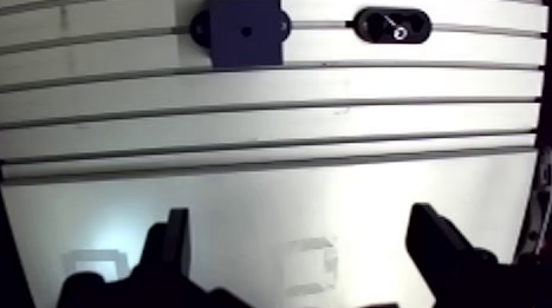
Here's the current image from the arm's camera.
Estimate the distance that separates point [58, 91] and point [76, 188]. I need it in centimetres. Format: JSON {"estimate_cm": 12.8}
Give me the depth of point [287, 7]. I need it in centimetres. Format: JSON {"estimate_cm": 52.3}
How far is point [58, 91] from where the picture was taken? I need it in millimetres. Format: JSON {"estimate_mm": 511}
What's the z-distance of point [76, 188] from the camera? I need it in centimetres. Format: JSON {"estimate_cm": 54.6}
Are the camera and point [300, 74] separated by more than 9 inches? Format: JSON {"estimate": true}
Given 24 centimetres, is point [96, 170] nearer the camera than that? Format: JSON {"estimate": false}
